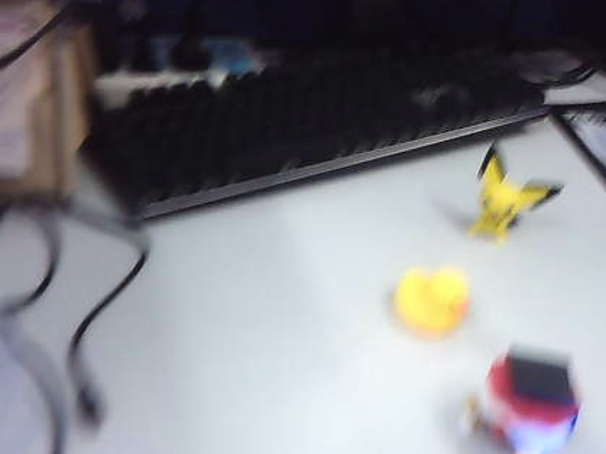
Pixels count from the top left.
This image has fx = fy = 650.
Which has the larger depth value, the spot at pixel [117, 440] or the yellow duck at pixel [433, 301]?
the yellow duck at pixel [433, 301]
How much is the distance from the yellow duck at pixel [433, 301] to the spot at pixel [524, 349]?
~73 millimeters
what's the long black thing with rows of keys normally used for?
typing on a computer
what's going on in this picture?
a blurry view of a white desk with a black keyboard, some dark cables on the left, and a few small toys on the right, including a yellow duck and a yellow figure with black-tipped ears.
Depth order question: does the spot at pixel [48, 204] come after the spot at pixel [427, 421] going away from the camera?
yes
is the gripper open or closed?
can't tell, no gripper in view
